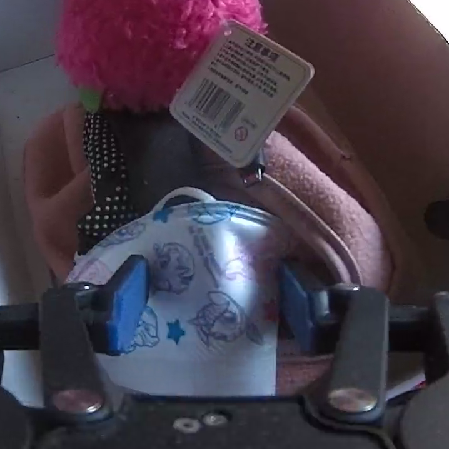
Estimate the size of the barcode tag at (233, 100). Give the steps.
Real span ≈ 4.5 cm
Edge pixels: (204, 143), (274, 42)
Apparent span = √((274 − 204)² + (143 − 42)²) = 123 px
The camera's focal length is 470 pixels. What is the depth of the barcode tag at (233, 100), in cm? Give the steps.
Distance = focal length × real span / apparent span = 470 × 4.5 / 123 = 17.2 cm
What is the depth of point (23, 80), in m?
0.293
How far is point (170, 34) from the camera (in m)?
0.169
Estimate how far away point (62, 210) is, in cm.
20.7
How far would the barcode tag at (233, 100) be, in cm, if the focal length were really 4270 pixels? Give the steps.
Distance = focal length × real span / apparent span = 4270 × 4.5 / 123 = 156.2 cm
